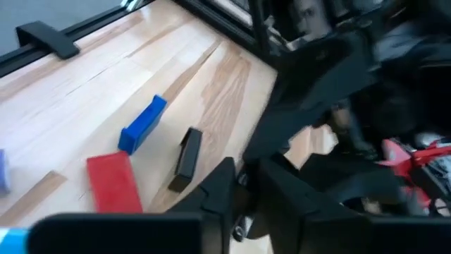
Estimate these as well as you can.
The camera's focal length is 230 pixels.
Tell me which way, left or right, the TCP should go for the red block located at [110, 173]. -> left
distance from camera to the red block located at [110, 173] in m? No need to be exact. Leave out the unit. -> 0.20
